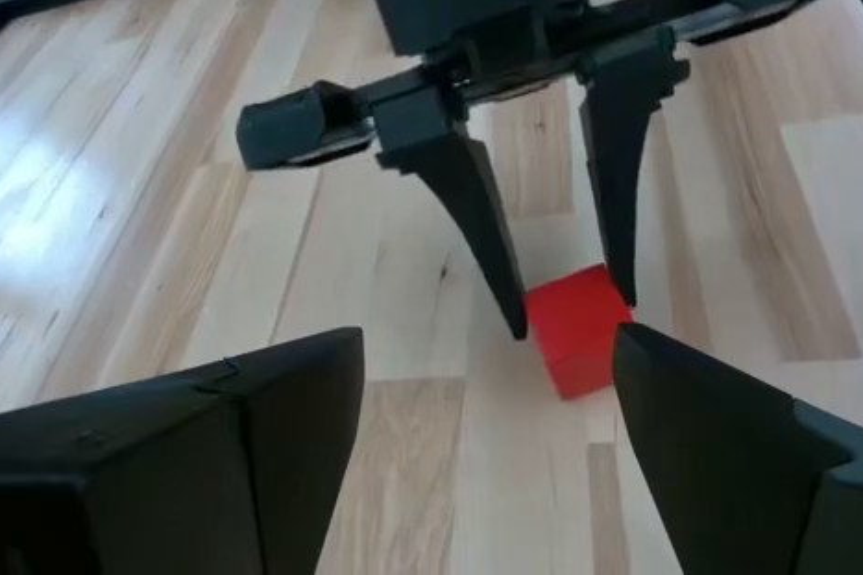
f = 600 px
The camera's distance to the red block at x=579, y=309 comes out to 8 in.
